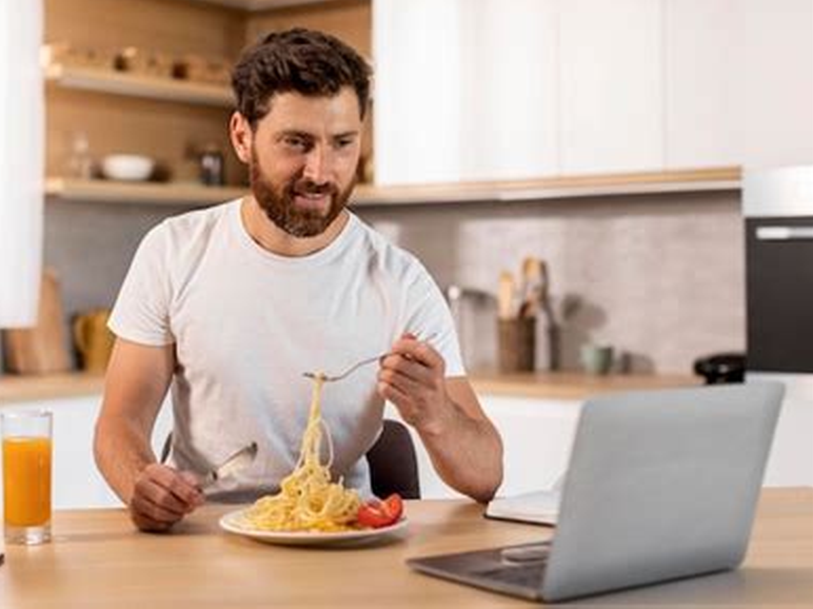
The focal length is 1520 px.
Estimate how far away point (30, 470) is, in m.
2.05
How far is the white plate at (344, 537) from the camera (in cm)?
199.4
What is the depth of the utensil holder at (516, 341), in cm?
503.9
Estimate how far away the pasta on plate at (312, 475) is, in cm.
207.0
